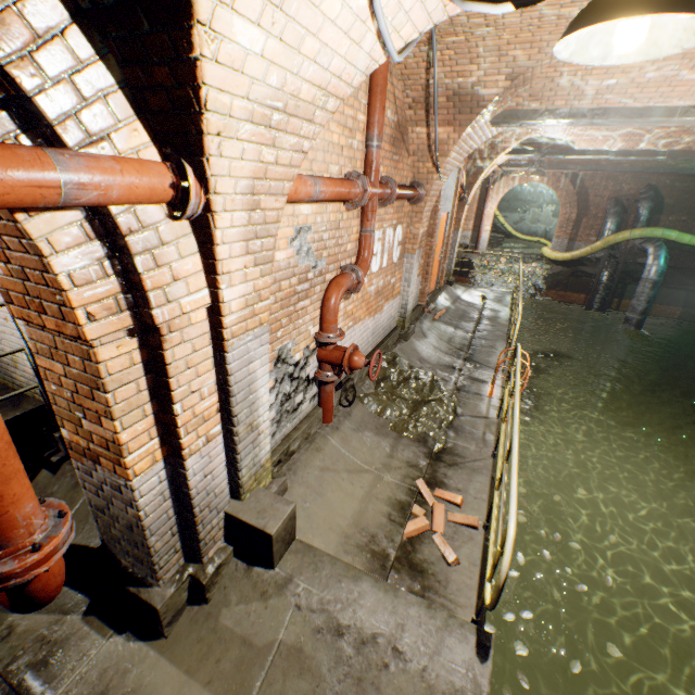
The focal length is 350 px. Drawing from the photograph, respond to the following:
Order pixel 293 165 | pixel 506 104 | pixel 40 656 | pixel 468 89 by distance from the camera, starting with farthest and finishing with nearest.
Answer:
pixel 506 104 → pixel 468 89 → pixel 40 656 → pixel 293 165

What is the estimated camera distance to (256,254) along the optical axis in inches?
93.2

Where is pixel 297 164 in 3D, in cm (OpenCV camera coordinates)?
(-34, -122, 232)

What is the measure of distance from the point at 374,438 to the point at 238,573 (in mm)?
2280

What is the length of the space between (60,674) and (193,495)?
5.28 ft

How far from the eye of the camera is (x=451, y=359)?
23.7 ft

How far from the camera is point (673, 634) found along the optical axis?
7.57 meters

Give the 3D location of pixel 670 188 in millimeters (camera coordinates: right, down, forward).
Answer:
(14403, -7093, 15492)

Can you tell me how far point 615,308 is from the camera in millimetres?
16078

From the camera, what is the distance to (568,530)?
9812mm

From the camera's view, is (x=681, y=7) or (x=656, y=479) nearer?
(x=681, y=7)

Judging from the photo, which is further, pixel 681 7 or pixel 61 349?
pixel 61 349

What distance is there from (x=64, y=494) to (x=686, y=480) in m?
17.1

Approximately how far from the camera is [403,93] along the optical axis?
4758 millimetres

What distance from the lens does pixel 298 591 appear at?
9.23 feet

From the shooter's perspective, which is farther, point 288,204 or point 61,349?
point 288,204

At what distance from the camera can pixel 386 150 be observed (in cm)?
469

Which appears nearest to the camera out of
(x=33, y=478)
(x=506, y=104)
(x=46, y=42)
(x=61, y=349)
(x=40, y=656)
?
(x=46, y=42)

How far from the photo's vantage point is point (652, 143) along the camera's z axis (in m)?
7.92

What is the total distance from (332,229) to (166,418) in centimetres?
255

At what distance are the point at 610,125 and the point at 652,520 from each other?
1136 cm

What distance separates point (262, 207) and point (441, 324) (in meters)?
7.24

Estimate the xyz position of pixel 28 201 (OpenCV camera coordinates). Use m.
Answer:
(-1.17, -0.54, 1.28)
